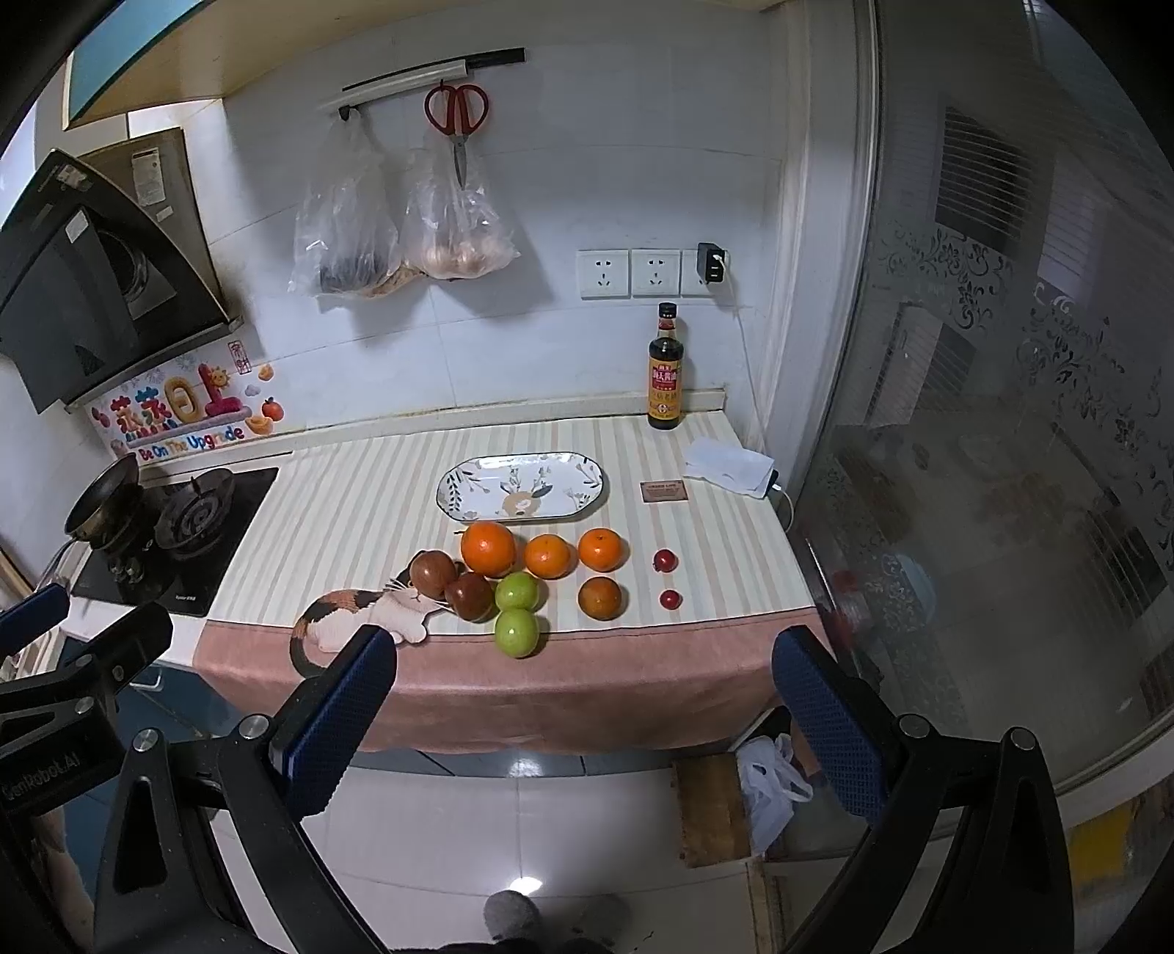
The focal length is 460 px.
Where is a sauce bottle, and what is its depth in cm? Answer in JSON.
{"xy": [666, 352], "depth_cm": 76.3}
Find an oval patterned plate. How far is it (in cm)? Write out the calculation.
Pixel: (556, 485)
Opposite edges: (437, 491), (602, 483)
Size in pixels = √((602 - 437)² + (491 - 483)²) = 165 px
Actual size ≈ 28.0 cm
Depth = focal length · actual size / size in pixels = 460 · 28.0 / 165 = 78.1 cm
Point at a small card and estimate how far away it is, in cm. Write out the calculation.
Pixel: (658, 492)
Opposite edges: (641, 492), (685, 490)
Size in pixels = √((685 - 641)² + (492 - 490)²) = 44 px
Actual size ≈ 7.5 cm
Depth = focal length · actual size / size in pixels = 460 · 7.5 / 44 = 78.4 cm
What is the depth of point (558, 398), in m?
0.894
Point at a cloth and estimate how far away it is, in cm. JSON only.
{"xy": [650, 687], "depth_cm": 52.0}
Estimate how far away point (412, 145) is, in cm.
49.8
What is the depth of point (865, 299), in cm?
54.5
